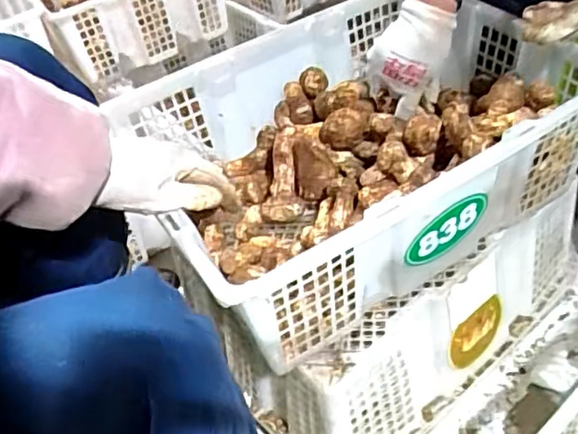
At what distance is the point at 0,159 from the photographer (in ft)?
1.391

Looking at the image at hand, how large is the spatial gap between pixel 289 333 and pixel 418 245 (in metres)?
0.152

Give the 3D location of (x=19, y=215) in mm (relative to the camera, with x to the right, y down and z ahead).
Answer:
(-207, -1, 474)

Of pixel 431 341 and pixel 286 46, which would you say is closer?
pixel 431 341

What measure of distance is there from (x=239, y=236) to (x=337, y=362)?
0.196 m

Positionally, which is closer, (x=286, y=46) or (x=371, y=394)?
(x=371, y=394)

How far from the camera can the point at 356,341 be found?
626 mm

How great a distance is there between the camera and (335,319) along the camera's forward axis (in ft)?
1.928

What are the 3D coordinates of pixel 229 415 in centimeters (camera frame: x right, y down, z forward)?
(-3.0, 10.2, 31.0)

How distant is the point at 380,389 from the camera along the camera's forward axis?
0.636 m

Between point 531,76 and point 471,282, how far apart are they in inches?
9.91

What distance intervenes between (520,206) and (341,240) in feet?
0.923

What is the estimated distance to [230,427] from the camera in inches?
12.10

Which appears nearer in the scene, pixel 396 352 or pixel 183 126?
pixel 396 352

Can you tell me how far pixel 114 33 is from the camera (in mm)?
1146

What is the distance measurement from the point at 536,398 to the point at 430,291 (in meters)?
0.270

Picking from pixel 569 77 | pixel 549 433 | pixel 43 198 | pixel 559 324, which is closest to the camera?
pixel 43 198

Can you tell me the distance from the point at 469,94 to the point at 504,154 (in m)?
0.229

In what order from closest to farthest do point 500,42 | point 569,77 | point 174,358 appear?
point 174,358, point 569,77, point 500,42

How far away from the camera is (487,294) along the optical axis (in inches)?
26.99

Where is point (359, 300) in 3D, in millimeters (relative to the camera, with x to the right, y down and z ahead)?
(70, 82, 590)

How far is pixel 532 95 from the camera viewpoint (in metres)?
0.671

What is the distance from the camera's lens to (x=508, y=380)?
80.7cm
